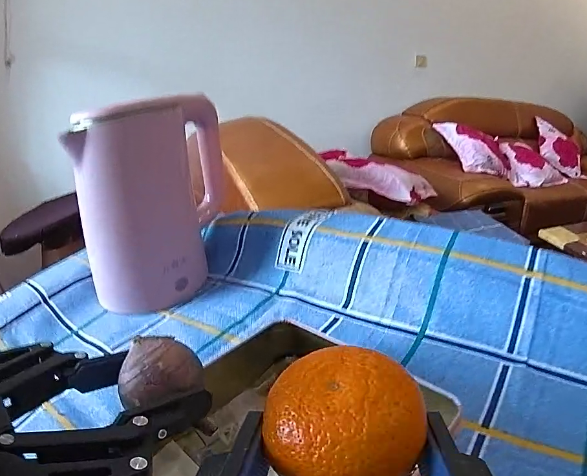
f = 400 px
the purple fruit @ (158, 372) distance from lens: 181 millimetres
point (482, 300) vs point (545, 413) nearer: point (545, 413)
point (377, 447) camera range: 83 millimetres
